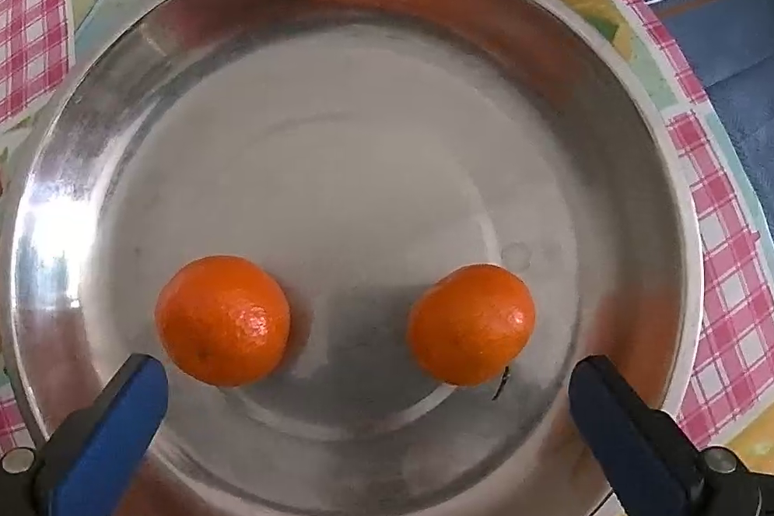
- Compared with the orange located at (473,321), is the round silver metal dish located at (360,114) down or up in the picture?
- up
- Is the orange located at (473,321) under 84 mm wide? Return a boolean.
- true
